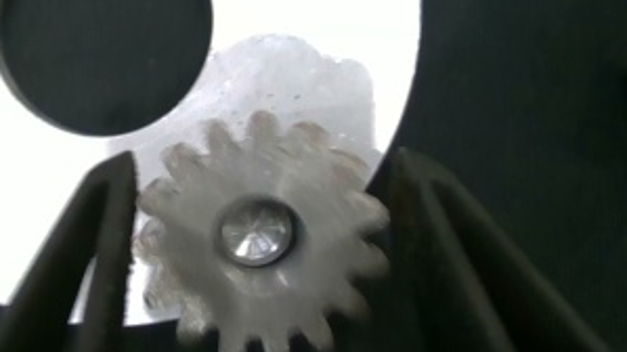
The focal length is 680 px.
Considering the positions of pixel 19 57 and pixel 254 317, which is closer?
pixel 254 317

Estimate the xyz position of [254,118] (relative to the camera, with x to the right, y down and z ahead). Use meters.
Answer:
(-0.010, -0.009, 0.112)

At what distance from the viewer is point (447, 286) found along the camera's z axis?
97 mm

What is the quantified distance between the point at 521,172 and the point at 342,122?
43mm

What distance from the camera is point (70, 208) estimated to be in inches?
3.98

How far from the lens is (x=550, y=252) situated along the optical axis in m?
0.162

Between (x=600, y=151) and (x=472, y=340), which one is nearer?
(x=472, y=340)

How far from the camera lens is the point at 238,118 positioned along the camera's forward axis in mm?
145

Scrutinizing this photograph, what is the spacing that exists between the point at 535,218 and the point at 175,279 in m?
0.089

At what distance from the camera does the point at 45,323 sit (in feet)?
0.274

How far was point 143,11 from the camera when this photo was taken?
150 millimetres

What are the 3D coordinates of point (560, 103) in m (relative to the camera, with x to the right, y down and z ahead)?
(0.053, -0.016, 0.160)

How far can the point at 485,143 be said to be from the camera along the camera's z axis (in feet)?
0.523

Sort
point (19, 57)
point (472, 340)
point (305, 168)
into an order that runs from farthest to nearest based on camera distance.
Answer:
point (19, 57) → point (305, 168) → point (472, 340)

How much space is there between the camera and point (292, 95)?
146 mm

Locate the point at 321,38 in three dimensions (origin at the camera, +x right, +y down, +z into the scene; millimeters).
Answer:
(1, -29, 146)

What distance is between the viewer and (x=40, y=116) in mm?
146

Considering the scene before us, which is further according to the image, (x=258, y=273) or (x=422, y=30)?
(x=422, y=30)

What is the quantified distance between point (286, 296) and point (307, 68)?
2.18 inches

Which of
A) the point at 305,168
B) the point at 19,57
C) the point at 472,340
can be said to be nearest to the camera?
the point at 472,340

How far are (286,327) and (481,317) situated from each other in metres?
0.035

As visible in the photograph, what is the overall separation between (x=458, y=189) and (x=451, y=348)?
27 mm

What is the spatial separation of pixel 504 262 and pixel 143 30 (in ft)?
0.309
